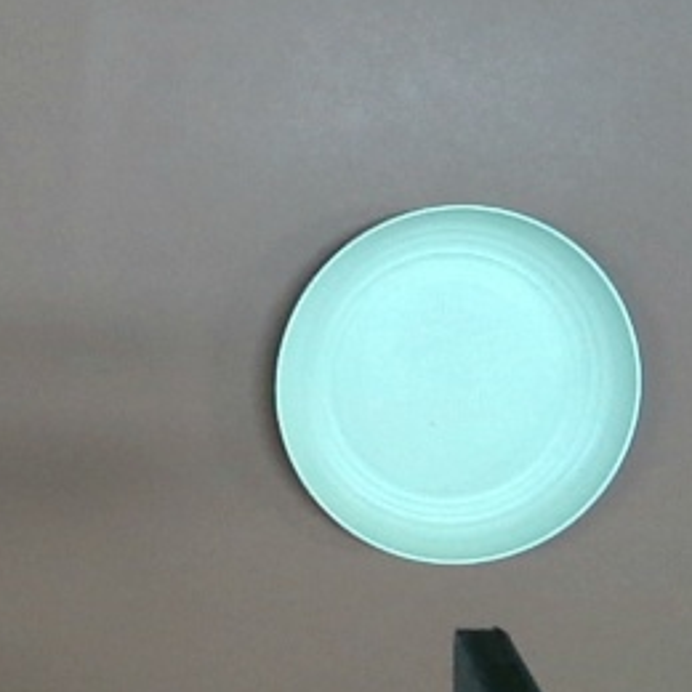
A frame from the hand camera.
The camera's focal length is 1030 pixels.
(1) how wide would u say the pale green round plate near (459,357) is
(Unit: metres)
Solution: 0.223 meters.
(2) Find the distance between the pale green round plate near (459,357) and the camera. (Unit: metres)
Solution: 0.646 meters.
